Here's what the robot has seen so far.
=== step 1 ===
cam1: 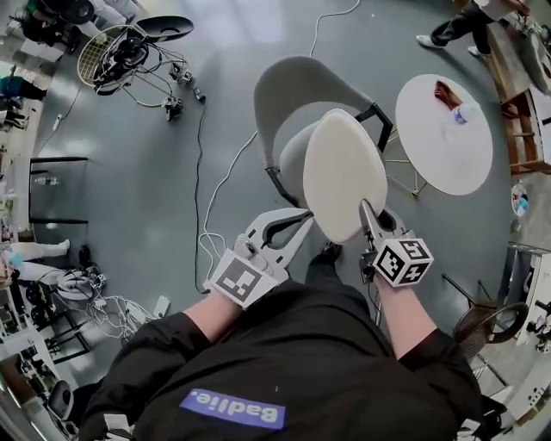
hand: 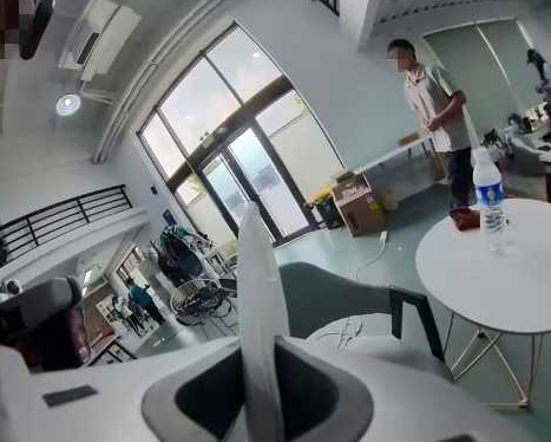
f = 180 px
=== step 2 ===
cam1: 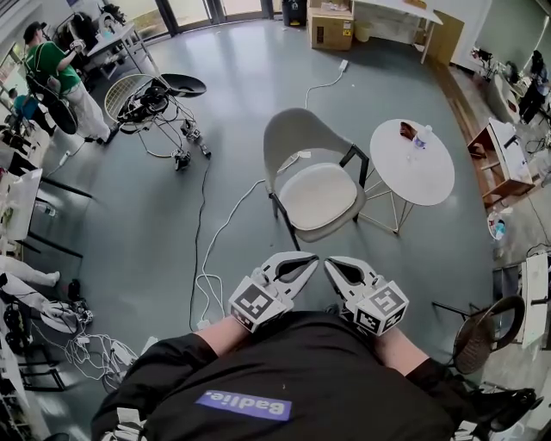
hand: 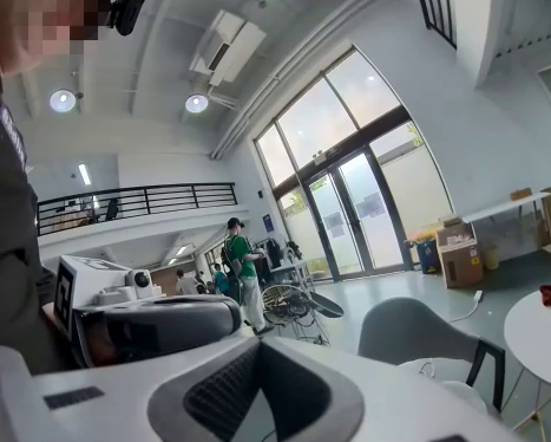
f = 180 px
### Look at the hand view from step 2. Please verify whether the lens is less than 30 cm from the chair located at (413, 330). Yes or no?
No

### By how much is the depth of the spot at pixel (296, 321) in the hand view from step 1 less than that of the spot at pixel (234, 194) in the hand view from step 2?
487 cm

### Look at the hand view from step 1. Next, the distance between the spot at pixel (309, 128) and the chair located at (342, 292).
310 cm

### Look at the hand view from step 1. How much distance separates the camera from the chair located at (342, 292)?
51 cm

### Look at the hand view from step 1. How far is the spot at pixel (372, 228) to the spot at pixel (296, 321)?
207 cm

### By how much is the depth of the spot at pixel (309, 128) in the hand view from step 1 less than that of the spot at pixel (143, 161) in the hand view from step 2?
94 cm

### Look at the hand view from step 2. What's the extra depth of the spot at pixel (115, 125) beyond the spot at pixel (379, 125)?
58 cm

